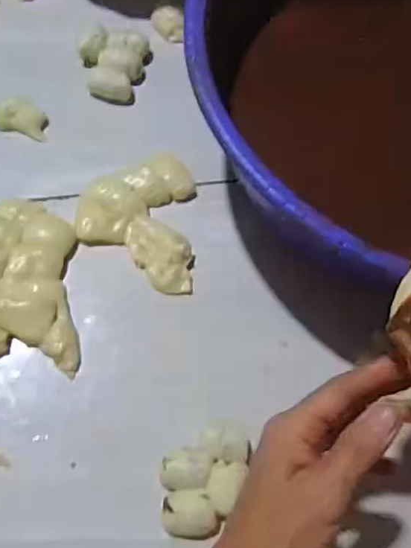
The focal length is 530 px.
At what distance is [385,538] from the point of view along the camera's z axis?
42.3 cm

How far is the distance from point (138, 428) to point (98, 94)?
1.092 feet

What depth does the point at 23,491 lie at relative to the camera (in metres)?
0.405

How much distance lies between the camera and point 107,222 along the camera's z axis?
1.621 ft

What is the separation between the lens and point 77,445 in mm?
427

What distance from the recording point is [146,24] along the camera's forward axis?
58.7 centimetres

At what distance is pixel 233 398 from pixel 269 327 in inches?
2.77

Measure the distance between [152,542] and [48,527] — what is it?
0.272 ft

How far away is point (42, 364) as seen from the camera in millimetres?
445

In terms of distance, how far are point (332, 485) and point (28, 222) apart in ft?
1.133

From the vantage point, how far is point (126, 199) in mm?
504

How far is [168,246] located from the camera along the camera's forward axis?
0.482m

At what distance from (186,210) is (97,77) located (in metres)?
0.162

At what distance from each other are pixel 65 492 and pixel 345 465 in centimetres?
24.3

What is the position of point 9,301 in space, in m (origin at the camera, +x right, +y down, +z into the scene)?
(-0.170, 0.025, 0.438)

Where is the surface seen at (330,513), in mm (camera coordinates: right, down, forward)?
(61, 122, 270)

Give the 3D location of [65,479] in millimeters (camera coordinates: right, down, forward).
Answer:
(-116, 167, 415)

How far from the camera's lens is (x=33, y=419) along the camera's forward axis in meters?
0.427
